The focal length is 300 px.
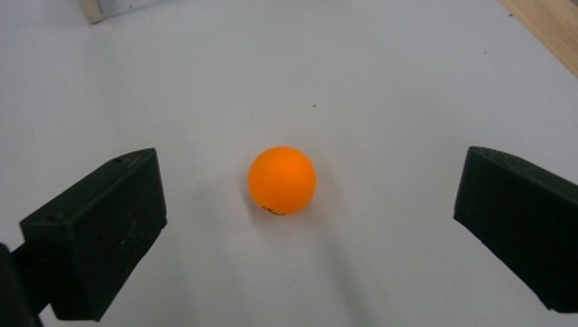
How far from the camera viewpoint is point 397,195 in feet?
0.626

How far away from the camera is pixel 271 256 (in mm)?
175

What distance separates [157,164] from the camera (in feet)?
0.283

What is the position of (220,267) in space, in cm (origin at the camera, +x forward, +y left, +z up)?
(17.2, 4.0, -6.1)

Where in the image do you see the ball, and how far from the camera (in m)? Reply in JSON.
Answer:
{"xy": [282, 181], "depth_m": 0.157}

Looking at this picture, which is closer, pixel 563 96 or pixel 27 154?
pixel 27 154

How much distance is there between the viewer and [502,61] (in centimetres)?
23.6

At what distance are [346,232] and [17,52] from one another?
0.925ft

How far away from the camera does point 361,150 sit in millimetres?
203

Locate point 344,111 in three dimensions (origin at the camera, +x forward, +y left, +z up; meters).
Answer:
(0.215, -0.040, 0.038)

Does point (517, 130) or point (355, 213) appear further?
point (517, 130)

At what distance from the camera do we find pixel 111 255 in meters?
0.065

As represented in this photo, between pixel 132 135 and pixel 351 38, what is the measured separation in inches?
7.20

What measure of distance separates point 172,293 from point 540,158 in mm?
255

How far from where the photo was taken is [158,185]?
0.086m

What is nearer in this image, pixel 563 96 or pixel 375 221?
pixel 375 221

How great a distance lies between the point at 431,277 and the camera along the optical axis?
6.78 inches

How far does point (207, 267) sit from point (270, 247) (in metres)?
0.038
